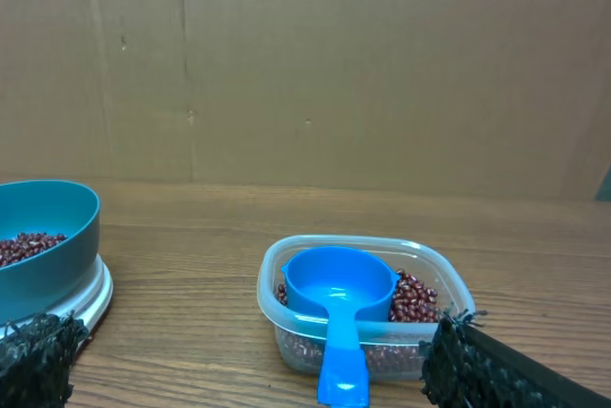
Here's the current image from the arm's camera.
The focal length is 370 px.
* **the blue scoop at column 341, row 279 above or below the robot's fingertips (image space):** Above.
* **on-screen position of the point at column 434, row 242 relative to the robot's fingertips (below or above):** Above.
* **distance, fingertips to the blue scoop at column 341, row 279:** 25.8 centimeters.
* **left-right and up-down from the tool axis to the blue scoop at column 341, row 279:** 7.7 centimeters to the right, 13.4 centimeters down.
